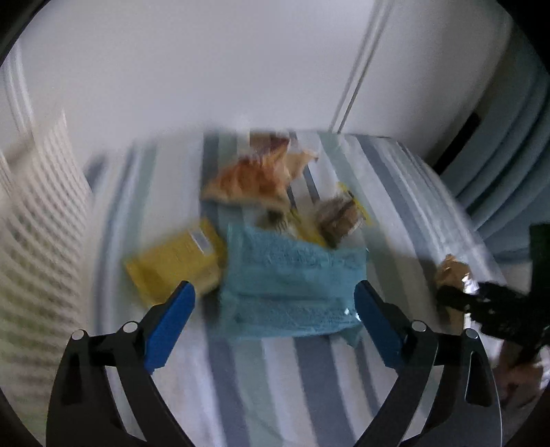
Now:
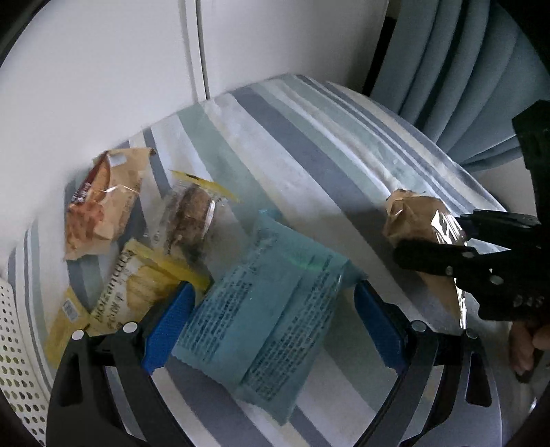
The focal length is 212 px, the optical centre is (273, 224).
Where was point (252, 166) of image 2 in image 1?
[372, 201]
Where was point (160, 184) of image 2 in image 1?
[308, 182]
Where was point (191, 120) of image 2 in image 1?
[329, 145]
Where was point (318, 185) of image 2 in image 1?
[406, 230]
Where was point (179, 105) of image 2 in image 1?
[316, 126]
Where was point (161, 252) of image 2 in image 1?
[315, 231]
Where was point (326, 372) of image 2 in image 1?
hidden
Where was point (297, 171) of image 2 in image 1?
[396, 216]
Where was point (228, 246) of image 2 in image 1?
[355, 246]
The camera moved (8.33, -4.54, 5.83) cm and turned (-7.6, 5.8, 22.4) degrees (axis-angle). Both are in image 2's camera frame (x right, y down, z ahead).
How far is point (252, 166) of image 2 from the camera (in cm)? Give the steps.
Match in image 1: (372, 201)
Lens distortion: too large to triangulate
Estimated depth ≈ 16.7 cm
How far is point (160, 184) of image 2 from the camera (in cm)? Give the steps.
Match in image 1: (308, 182)
Lens distortion: too large to triangulate
Estimated depth ≈ 15.4 cm
